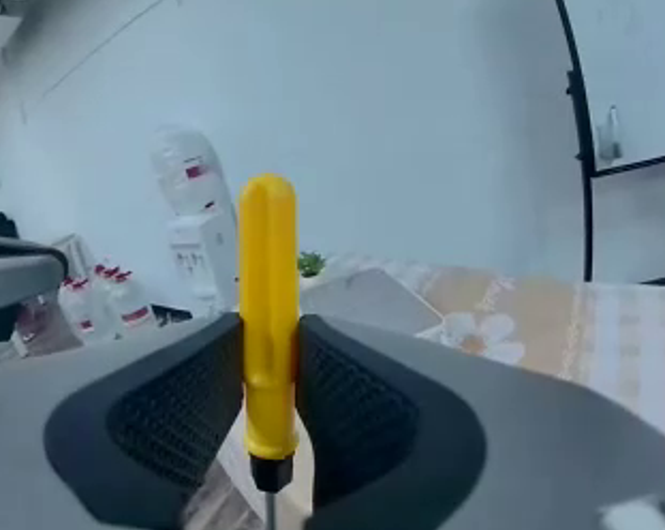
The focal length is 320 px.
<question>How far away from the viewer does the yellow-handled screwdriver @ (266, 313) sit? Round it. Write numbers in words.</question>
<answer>ten centimetres</answer>
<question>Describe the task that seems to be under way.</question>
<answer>The gripper seems to be picking up or moving a hand tool.</answer>
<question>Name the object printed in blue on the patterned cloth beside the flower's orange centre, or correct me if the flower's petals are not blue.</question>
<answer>The petals are white, not blue.</answer>
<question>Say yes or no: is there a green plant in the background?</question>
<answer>Yes, a small green plant is visible in the background.</answer>
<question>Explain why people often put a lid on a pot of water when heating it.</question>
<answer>A lid traps heat and steam, so the water boils sooner.</answer>
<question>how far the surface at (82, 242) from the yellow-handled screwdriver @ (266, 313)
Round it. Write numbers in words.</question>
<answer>three hundred twenty-seven centimetres</answer>
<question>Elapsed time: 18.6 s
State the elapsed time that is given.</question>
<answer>18.6 seconds</answer>
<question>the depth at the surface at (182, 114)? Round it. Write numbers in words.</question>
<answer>one hundred forty-nine centimetres</answer>
